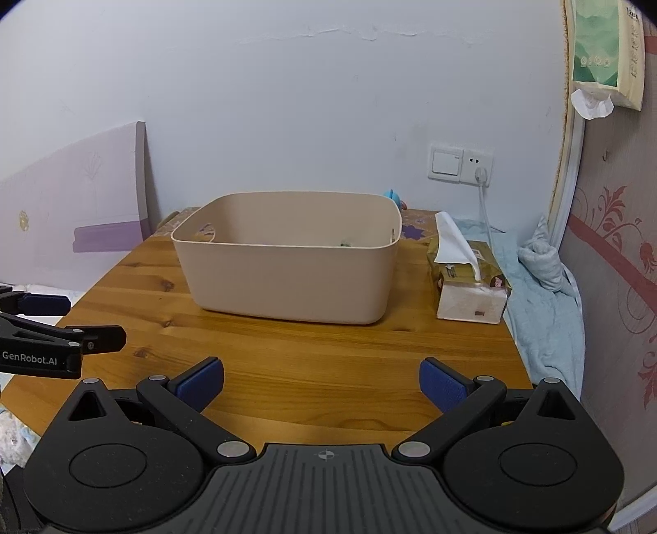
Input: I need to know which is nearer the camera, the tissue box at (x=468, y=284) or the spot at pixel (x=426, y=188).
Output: tissue box at (x=468, y=284)
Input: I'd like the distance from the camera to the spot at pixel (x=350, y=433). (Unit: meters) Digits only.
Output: 0.266
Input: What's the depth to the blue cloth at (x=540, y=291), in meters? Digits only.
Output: 0.557
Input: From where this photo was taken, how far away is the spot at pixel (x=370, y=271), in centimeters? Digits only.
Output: 33.1
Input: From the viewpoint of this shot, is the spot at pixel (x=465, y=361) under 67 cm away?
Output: yes
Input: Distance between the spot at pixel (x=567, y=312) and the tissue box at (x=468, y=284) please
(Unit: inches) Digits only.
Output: 14.3
